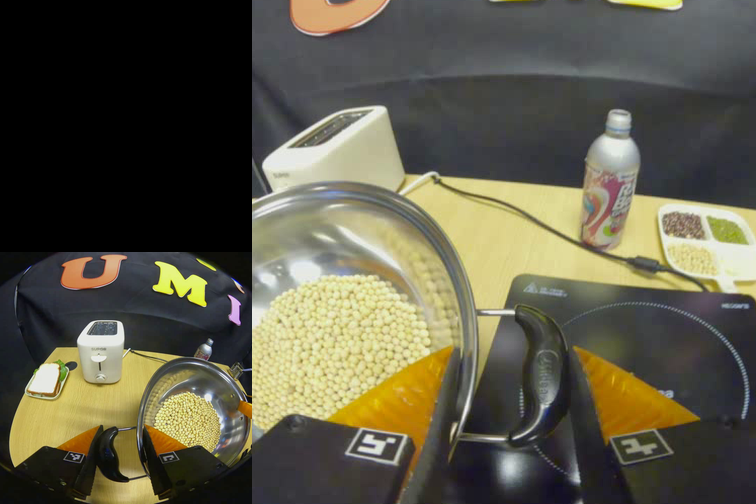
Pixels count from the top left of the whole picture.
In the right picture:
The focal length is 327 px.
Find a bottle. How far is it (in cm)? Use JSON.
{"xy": [610, 179], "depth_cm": 36.5}
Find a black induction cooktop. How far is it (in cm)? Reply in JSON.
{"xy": [668, 342], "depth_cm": 25.5}
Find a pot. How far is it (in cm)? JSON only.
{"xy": [282, 259], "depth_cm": 20.9}
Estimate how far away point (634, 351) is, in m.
0.25
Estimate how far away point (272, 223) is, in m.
0.20
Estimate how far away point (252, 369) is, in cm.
15.5
